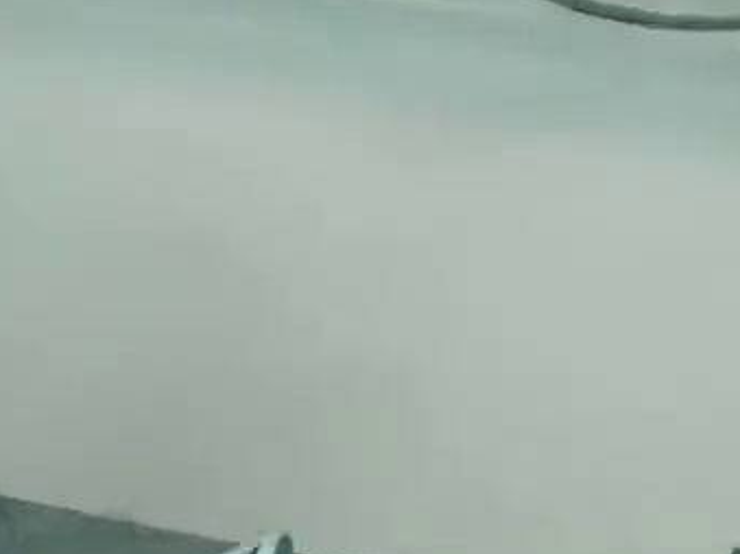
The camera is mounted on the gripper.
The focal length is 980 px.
Tell me how far into the scene the point at (149, 46) sits, measured from the camera. Report lengths in millimetres. Answer in a sentence. Answer: It's roughly 308 millimetres from the lens.
Is the point at (62, 164) less than 200 millimetres out from the lens? True or false? Answer: False
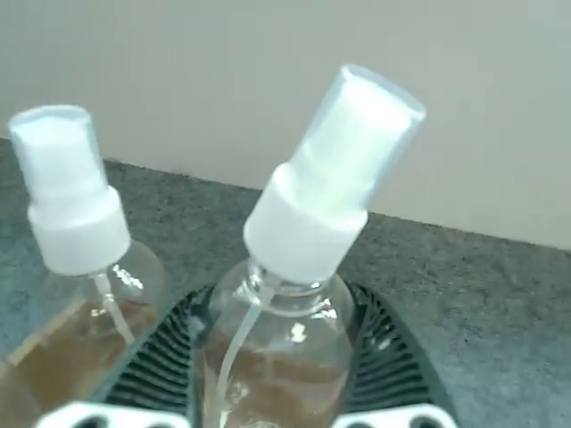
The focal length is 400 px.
Tell me how far into the scene the point at (542, 372) sits, measured from the camera. Report lengths in millimetres. Answer in a sentence. Answer: It's roughly 211 millimetres from the lens.
Is the point at (117, 27) less than 470 millimetres out from the lens? True or false? Answer: True
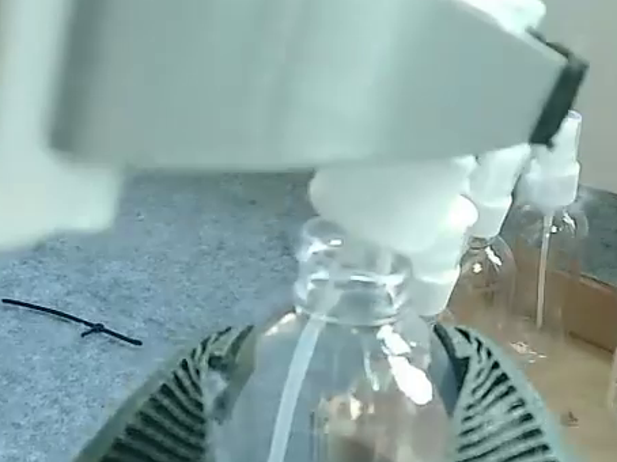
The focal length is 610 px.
Tell me how far into the scene the point at (605, 211) sits, measured from the camera. Report lengths in millimetres. Answer in a sentence. Answer: It's roughly 443 millimetres from the lens.
Is the point at (245, 226) less than 920 millimetres out from the lens? True or false? Answer: True
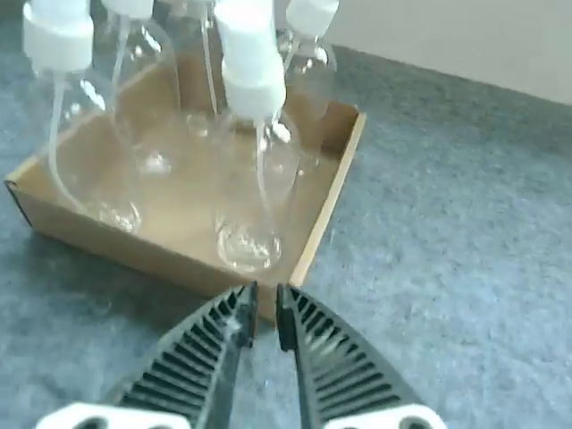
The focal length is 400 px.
Tell me how far into the scene the point at (116, 303) sits, measured from the camera. Report lengths in millimetres. Answer in a sentence. Answer: It's roughly 201 millimetres from the lens.
Is the point at (181, 33) less than 500 millimetres out from the lens? True or false? Answer: True
